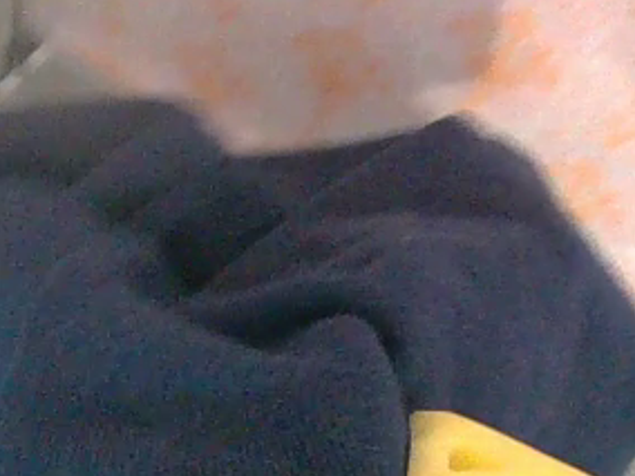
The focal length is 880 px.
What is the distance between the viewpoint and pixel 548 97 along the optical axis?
41.9 cm

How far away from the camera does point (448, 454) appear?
85 millimetres

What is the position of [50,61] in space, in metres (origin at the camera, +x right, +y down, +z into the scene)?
(-0.170, -0.113, 0.564)

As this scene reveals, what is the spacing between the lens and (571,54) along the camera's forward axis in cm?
39.5

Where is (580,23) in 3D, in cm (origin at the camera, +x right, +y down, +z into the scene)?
(11.8, -9.6, 38.0)

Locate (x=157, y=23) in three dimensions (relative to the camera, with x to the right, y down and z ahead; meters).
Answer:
(-0.094, -0.127, 0.516)

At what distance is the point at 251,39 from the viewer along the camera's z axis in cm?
48.8

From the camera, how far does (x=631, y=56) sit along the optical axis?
0.381 m

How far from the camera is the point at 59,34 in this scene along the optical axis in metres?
0.565

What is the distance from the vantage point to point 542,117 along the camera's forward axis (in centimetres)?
43.1

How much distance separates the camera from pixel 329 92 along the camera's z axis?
0.489 metres

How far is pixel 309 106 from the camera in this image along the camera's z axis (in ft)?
1.658

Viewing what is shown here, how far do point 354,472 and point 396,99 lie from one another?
405mm

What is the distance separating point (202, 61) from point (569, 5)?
231 millimetres
